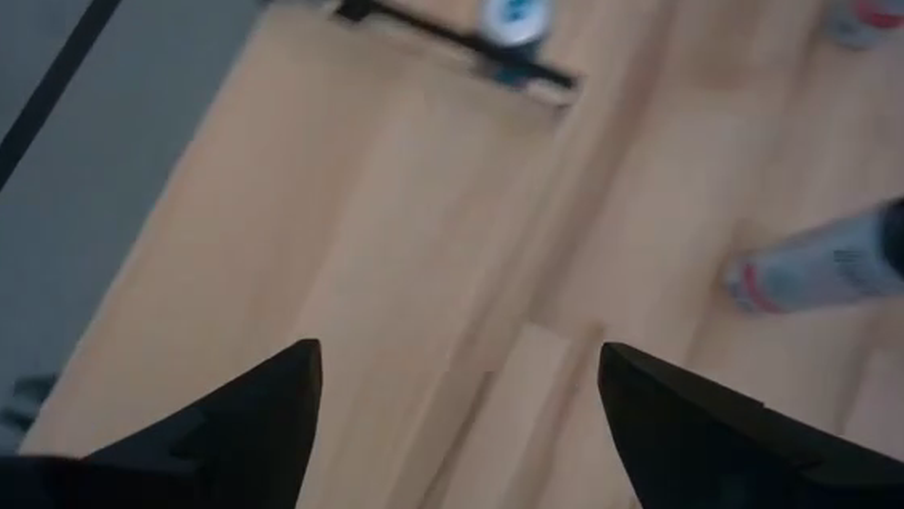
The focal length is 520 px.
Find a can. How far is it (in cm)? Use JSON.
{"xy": [863, 258], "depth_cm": 29.9}
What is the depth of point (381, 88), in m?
0.32
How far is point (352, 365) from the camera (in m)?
0.29
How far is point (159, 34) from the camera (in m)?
1.39
